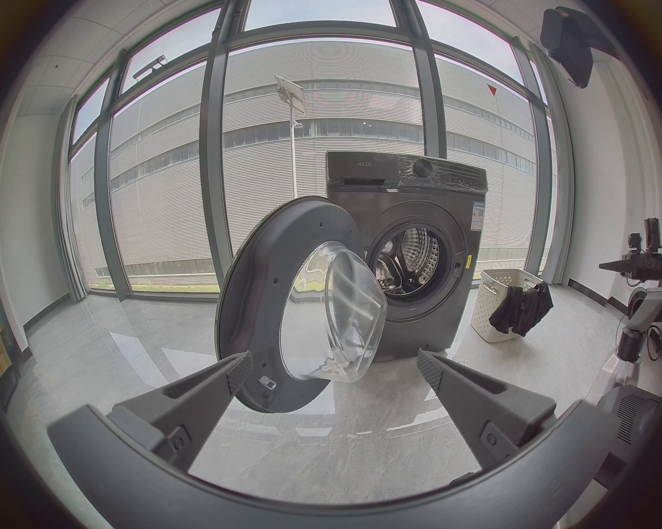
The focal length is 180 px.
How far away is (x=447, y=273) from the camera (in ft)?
2.01

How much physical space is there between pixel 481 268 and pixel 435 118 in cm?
131.1

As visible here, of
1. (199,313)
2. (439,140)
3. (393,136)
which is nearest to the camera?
(439,140)

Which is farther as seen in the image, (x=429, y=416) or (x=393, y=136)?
(x=393, y=136)

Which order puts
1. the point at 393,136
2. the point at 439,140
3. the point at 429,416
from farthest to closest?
the point at 393,136 → the point at 439,140 → the point at 429,416

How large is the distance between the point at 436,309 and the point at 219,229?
1.32 metres

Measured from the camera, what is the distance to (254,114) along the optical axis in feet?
3.05

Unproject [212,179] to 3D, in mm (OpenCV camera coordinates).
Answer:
(-753, -542, 954)

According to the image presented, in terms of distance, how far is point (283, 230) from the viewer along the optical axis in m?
0.23

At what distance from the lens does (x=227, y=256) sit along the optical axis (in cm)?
118.0

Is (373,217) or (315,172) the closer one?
(373,217)

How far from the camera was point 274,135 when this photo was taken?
0.99 metres

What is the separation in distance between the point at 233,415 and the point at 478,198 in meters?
1.21

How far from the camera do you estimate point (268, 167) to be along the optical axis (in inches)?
41.72

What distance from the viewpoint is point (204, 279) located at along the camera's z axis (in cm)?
131.6

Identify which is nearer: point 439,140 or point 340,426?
point 340,426

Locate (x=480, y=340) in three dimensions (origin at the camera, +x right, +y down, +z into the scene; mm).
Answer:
(840, 432, 771)

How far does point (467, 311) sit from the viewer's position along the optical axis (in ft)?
3.40

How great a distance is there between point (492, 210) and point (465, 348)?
121.3cm

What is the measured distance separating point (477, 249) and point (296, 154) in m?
1.12

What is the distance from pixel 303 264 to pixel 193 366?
928 millimetres

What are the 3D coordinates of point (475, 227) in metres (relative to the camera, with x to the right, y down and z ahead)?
(0.540, -0.137, 0.547)

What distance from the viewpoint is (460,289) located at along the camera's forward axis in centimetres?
63.1
